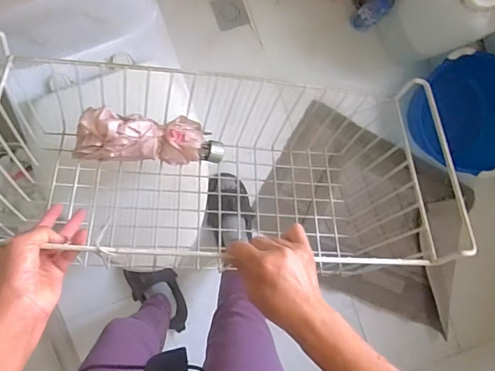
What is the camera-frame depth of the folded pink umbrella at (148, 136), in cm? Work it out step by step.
Opposite edges: (76, 139), (223, 145)
Actual span across the line of sight: about 24.6 cm
Span in the image = sqrt((223 - 76)^2 + (145 - 139)^2) = 147 px
Focal length: about 420 px
Depth = focal length * actual span / span in the image = 420 * 24.6 / 147 = 70.3 cm
